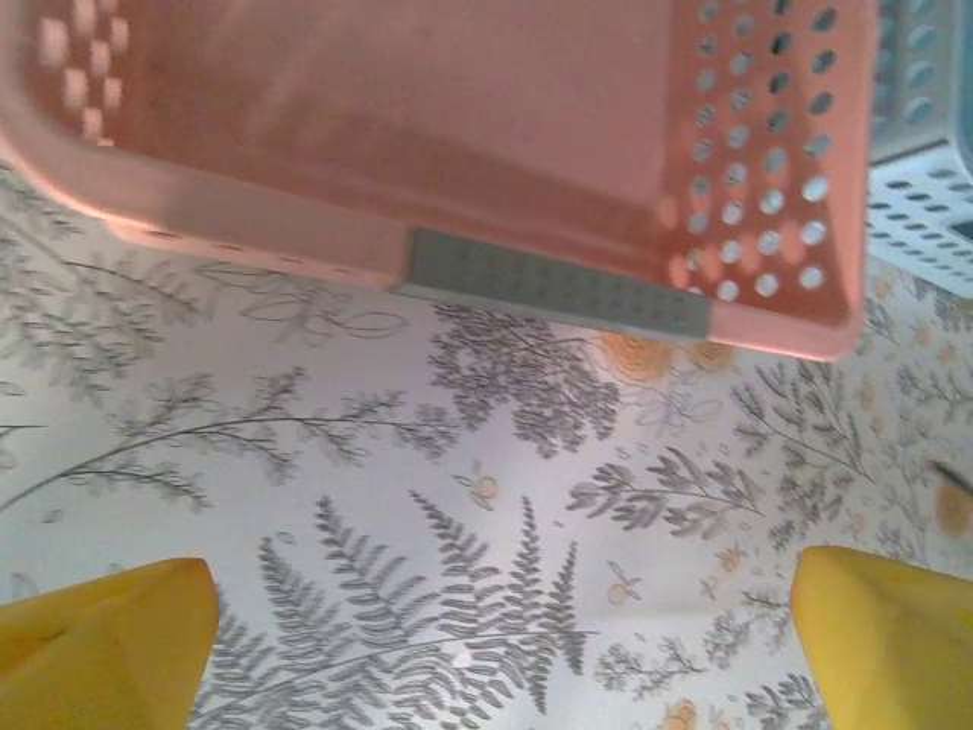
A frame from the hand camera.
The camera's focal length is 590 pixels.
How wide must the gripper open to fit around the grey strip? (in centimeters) Approximately 1.2 centimeters.
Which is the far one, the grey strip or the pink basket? Looks like the pink basket.
